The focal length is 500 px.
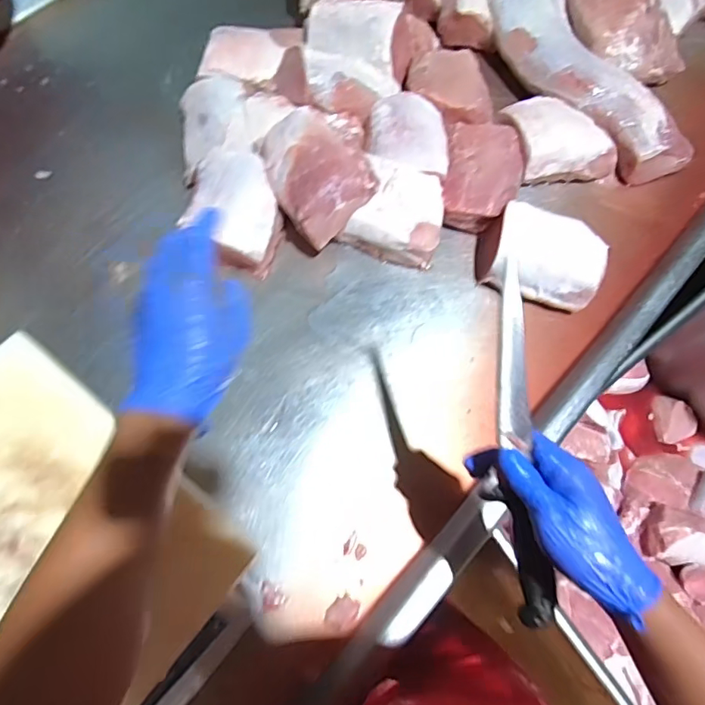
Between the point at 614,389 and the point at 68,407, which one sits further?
the point at 614,389

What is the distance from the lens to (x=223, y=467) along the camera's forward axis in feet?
1.981

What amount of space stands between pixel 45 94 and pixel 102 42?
18.0cm

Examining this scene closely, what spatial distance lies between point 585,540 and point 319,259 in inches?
19.73

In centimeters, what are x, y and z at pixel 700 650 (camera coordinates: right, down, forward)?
(22.5, 19.3, 32.6)

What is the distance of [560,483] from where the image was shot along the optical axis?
376mm

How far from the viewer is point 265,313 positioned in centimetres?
68.4

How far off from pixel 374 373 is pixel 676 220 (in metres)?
0.524

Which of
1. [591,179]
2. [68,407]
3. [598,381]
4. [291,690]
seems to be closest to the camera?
[68,407]

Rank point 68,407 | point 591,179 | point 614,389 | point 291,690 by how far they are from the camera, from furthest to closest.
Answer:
point 614,389 > point 591,179 > point 291,690 > point 68,407

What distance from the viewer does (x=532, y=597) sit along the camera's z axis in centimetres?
42.0

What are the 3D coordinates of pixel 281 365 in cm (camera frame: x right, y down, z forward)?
(-9.1, 1.7, 65.2)

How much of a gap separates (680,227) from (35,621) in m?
0.878

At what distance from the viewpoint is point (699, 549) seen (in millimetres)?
969

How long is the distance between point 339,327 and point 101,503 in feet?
1.343

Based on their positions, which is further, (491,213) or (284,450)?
(491,213)

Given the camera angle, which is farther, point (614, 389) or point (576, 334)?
point (614, 389)

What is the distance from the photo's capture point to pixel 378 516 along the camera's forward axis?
0.597 metres

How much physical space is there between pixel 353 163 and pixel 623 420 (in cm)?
92.2

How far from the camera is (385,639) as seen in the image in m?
0.528

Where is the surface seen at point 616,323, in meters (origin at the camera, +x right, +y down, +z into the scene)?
(0.353, -0.039, 0.676)

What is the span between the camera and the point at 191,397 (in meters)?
0.357

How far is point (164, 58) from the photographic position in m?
0.896
